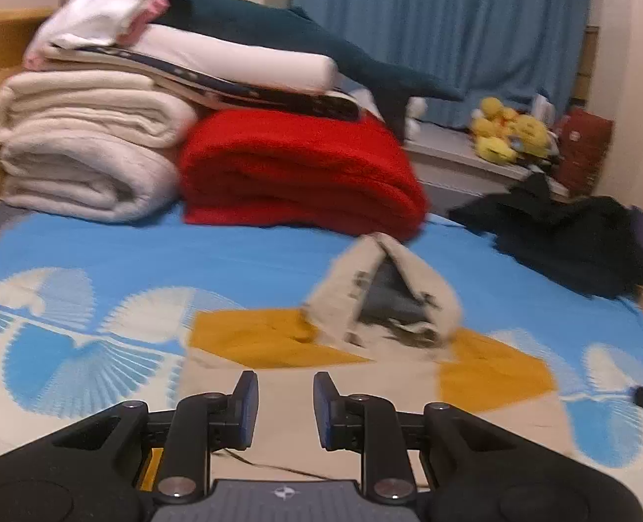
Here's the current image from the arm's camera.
So how far away from us is the surface at [561, 216] in this picture? I need it in meters. Tell me briefly.
Answer: That's 0.934 meters.
Find the red blanket and give the pixel.
Answer: [298, 169]
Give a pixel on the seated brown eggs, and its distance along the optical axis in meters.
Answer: No seated brown eggs in view, so I can't say.
Estimate how far from the lens the surface at [64, 246] is. I need it in meters. Tell me briefly.
Answer: 0.659 meters from the camera.
